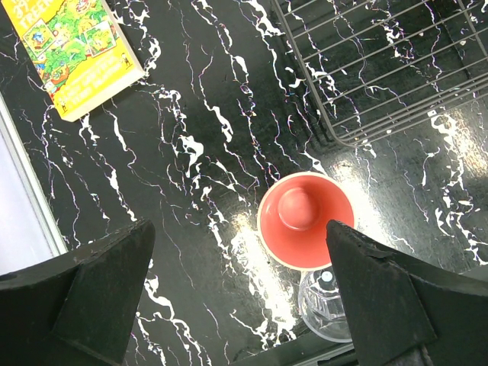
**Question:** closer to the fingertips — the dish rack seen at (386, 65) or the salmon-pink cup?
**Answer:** The salmon-pink cup.

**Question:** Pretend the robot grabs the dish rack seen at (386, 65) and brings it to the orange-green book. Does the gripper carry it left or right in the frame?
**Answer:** Left.

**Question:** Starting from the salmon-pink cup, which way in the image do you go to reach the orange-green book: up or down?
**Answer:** Up.

